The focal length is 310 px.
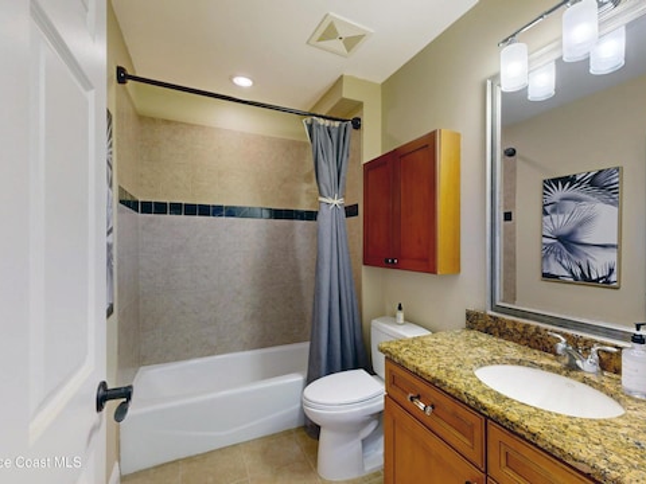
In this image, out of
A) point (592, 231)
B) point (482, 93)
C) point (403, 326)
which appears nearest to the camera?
point (592, 231)

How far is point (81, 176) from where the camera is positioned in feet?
2.29

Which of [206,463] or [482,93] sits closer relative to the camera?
[482,93]

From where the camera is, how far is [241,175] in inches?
108

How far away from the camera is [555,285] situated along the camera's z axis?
1139 millimetres

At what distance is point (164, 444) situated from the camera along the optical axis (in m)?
1.87

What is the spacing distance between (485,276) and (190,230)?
85.6 inches

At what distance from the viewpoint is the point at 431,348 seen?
122 centimetres

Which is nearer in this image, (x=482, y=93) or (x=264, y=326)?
(x=482, y=93)

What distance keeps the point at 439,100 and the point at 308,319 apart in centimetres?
210

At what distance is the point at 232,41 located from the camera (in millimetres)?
1850

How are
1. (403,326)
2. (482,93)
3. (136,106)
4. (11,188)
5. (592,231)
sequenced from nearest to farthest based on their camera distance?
(11,188)
(592,231)
(482,93)
(403,326)
(136,106)

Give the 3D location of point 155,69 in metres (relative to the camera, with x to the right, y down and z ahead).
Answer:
(-1.08, -1.15, 2.23)

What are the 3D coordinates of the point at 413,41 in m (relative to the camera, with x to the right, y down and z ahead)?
(0.54, -1.16, 1.75)

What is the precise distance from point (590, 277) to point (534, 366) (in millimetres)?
377

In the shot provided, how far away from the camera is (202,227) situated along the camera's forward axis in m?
2.64

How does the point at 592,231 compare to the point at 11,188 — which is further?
the point at 592,231

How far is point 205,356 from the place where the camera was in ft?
8.63

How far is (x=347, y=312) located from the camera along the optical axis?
6.90 ft

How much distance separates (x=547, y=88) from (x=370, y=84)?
1.27m

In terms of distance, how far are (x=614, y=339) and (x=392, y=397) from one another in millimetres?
800

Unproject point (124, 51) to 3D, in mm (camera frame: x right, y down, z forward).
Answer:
(-1119, -1098, 1956)

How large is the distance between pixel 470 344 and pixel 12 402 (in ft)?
4.34
